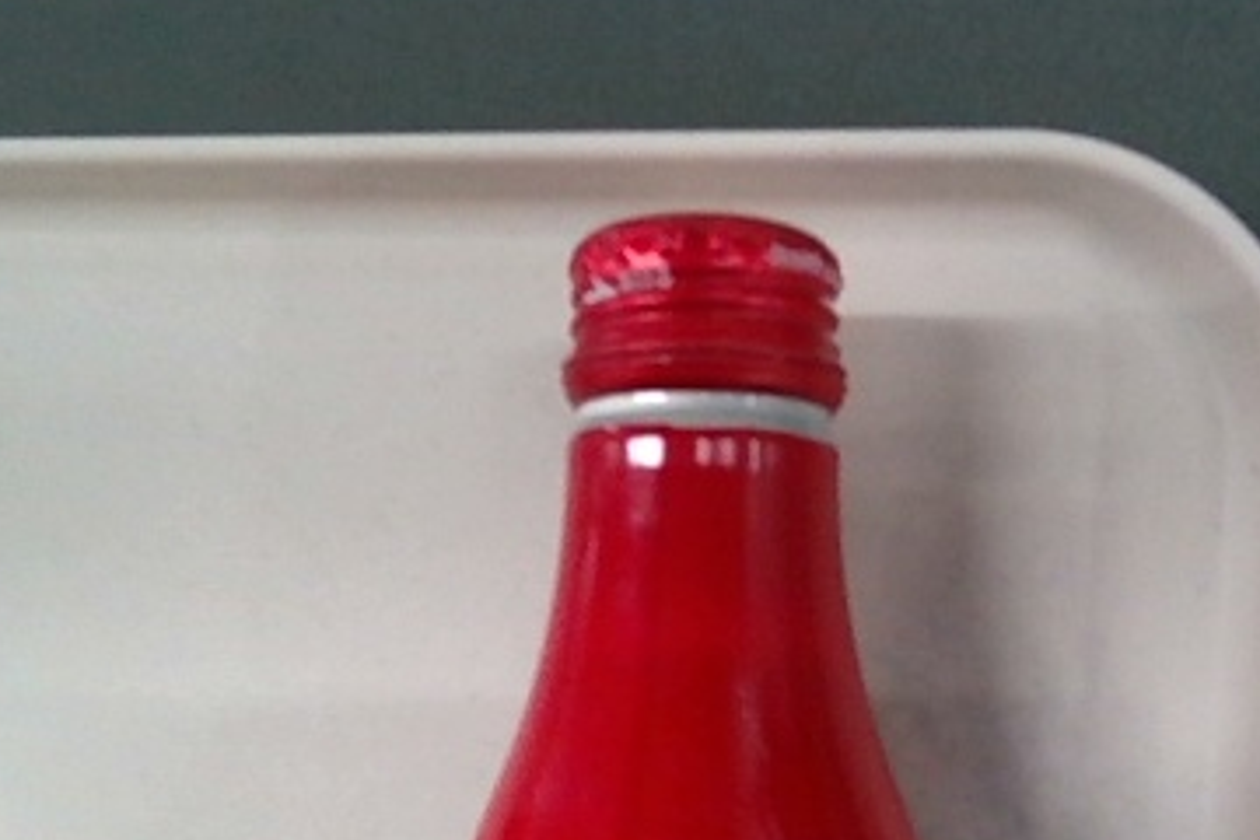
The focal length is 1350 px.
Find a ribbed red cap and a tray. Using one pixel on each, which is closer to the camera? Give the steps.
Ribbed red cap: pixel (687, 299), depth ~ 13.4 cm
Tray: pixel (110, 481), depth ~ 18.9 cm
Comparison: 13.4 < 18.9
Answer: ribbed red cap
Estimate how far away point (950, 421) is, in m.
0.167
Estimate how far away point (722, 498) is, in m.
0.133
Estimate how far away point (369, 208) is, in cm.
18.3
